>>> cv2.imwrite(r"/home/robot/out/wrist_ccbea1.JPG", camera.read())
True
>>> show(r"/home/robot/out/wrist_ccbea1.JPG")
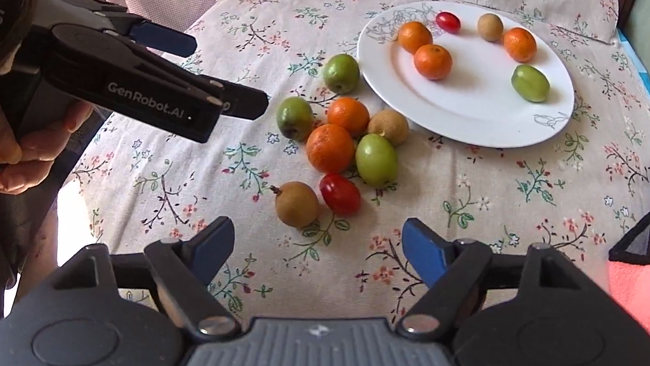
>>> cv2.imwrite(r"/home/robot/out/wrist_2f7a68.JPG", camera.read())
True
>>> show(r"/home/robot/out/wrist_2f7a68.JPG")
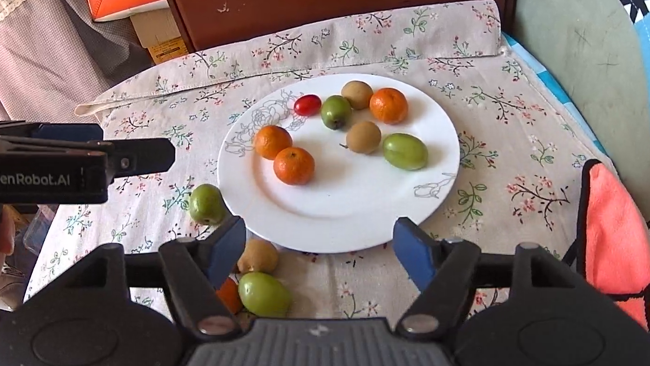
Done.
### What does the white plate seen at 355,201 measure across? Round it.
20 centimetres

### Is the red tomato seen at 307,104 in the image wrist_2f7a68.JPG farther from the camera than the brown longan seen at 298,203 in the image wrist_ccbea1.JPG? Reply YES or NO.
YES

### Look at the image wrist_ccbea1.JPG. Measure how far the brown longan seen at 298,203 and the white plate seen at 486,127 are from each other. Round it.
15 centimetres

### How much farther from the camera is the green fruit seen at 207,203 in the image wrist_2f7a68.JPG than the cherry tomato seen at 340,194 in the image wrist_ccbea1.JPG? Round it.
5 centimetres

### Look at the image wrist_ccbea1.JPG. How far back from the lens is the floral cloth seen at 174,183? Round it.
24 centimetres

